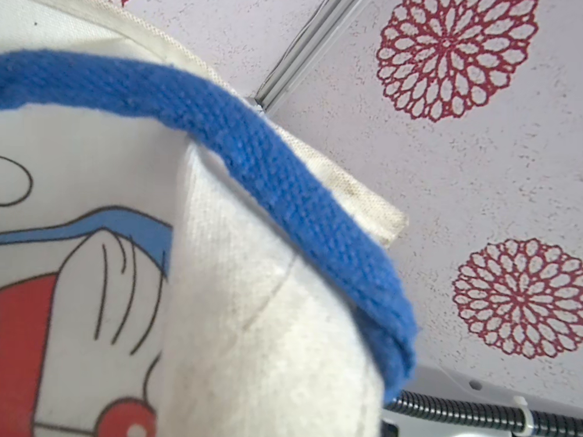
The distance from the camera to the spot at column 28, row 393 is 4.0 inches.
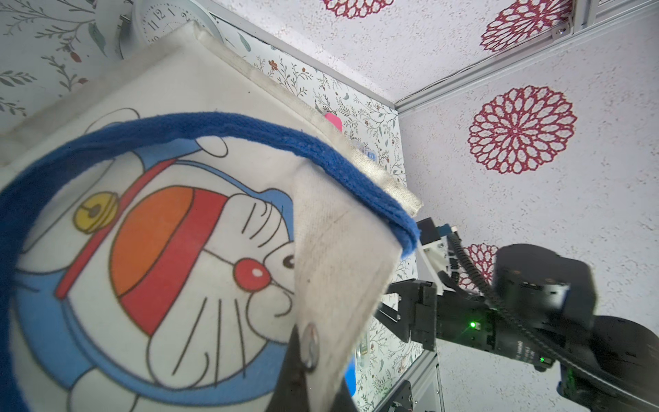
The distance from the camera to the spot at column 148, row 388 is 3.8 inches.
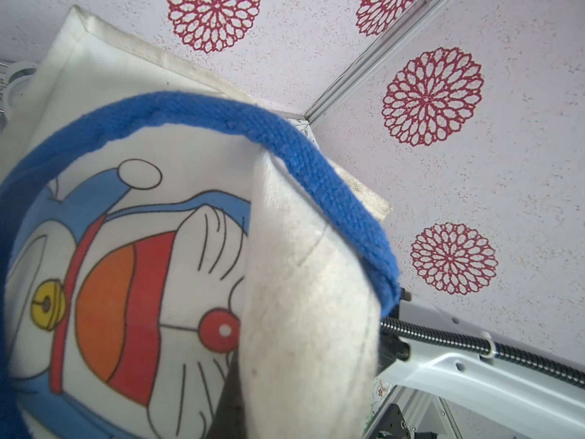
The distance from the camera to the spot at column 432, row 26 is 25.3 inches.
